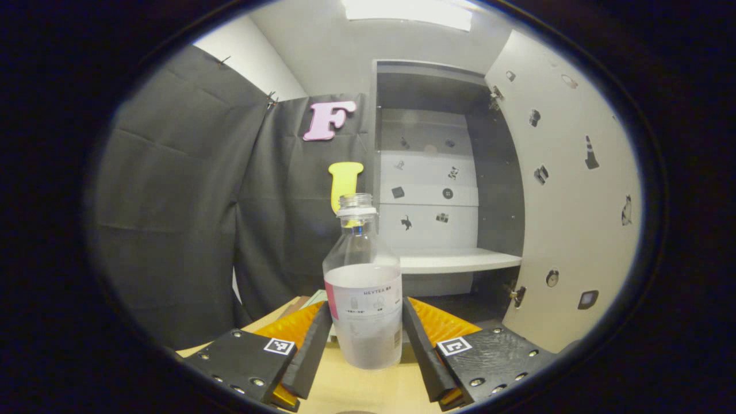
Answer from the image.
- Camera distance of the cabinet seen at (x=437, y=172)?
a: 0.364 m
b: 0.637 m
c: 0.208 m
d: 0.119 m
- b
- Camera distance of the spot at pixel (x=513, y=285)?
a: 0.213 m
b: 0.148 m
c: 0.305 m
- c
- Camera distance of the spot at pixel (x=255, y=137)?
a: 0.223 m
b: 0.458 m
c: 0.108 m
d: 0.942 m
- d
